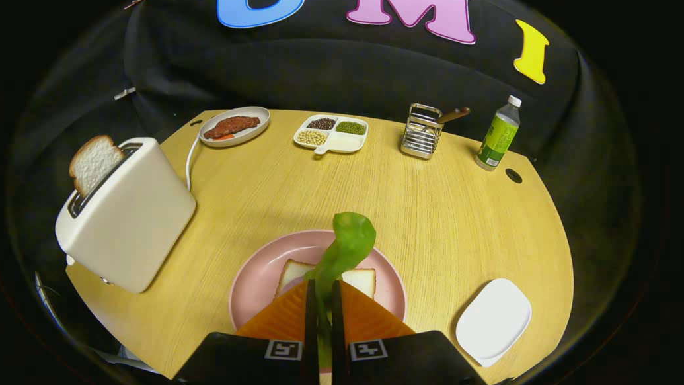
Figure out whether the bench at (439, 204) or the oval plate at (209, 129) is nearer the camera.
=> the bench
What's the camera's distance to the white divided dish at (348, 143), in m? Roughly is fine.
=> 0.46 m
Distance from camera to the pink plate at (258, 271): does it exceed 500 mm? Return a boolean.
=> false
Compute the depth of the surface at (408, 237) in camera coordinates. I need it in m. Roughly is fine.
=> 0.31 m
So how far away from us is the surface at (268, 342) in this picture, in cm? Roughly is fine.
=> 6 cm
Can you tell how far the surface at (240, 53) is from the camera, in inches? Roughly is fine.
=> 19 in
